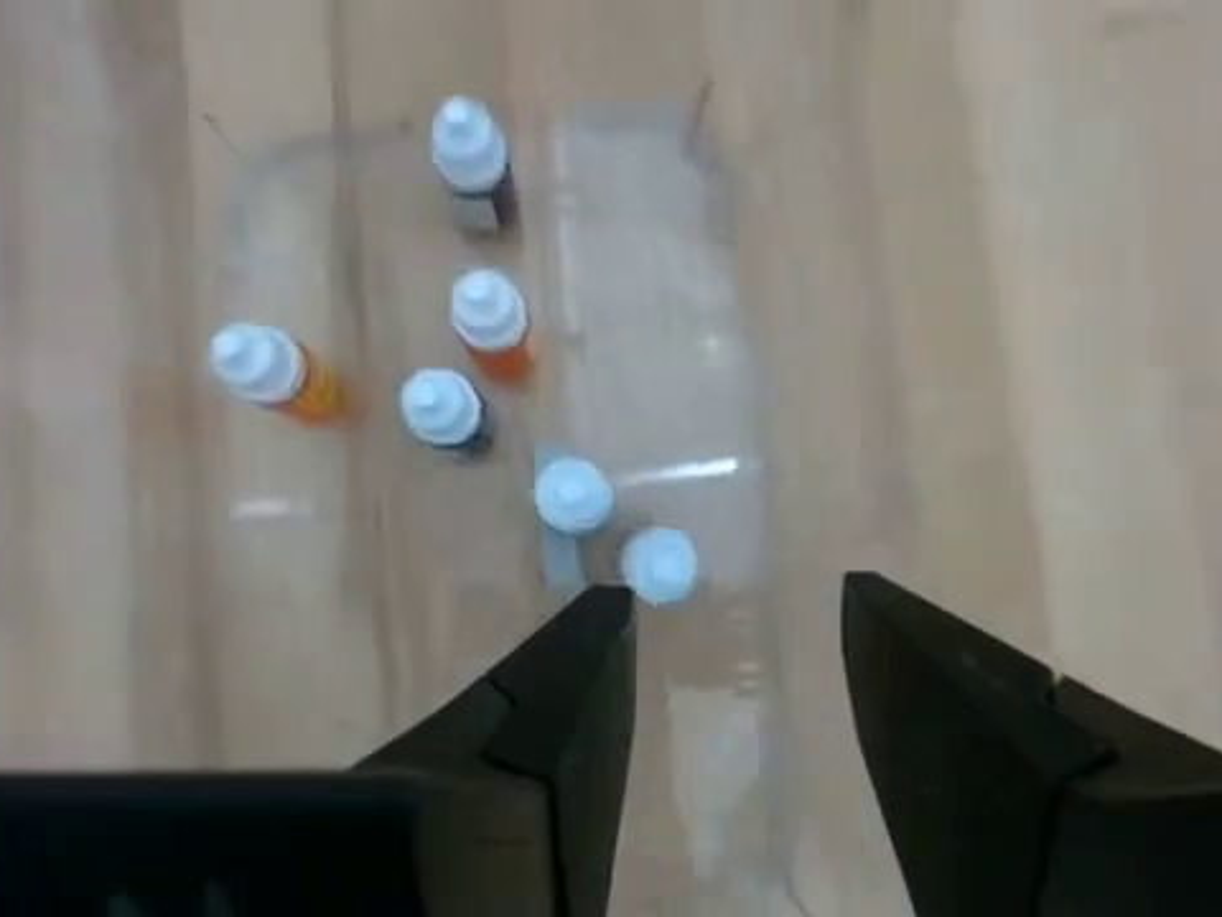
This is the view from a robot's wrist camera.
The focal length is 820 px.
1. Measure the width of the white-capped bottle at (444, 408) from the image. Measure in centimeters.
1.9 centimeters
